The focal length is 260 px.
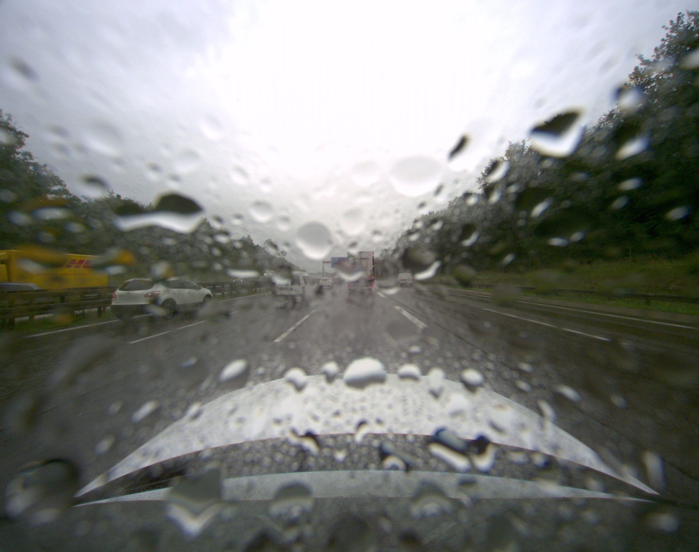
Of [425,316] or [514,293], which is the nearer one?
[425,316]

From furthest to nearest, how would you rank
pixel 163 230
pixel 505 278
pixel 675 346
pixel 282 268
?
pixel 163 230 → pixel 505 278 → pixel 282 268 → pixel 675 346

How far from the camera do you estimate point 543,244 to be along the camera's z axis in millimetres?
29382

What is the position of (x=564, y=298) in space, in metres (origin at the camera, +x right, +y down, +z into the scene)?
(14.32, 1.64, 17.83)

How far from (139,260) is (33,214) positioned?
52.6 ft

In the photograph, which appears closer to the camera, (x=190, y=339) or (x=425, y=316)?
(x=425, y=316)

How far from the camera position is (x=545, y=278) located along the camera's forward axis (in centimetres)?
2251

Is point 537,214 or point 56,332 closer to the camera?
point 56,332

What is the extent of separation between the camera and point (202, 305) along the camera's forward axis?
469 inches

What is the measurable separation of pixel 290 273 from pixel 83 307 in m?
8.30

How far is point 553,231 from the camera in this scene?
27765 millimetres

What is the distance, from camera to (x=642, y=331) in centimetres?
697

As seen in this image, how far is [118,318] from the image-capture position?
8876 millimetres

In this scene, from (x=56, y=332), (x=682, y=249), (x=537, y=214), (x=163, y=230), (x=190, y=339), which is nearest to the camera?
(x=56, y=332)

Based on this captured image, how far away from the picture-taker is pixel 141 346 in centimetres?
896

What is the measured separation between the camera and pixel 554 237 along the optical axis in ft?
87.4

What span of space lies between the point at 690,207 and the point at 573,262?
9.05 meters

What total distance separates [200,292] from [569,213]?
32947mm

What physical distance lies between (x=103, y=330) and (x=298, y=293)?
7882 mm

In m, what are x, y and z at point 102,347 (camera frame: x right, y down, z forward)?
(-8.35, 2.38, 8.69)

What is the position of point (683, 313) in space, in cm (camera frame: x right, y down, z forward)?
(1345, 159, 1068)

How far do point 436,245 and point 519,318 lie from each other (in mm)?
49209

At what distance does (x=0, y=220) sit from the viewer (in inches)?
1395
